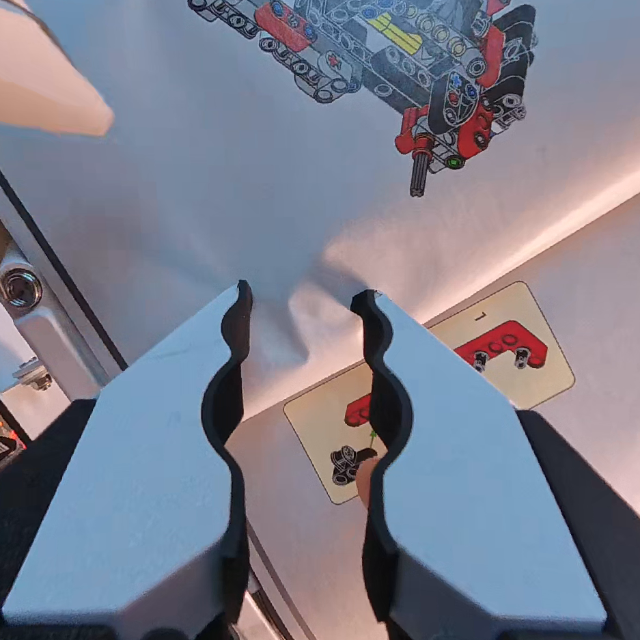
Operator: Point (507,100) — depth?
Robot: Around 141 mm
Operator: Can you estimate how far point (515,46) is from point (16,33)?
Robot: Around 111 mm
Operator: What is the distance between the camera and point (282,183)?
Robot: Around 147 mm
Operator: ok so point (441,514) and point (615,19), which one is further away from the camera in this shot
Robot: Point (615,19)
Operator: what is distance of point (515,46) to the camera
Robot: Around 140 mm
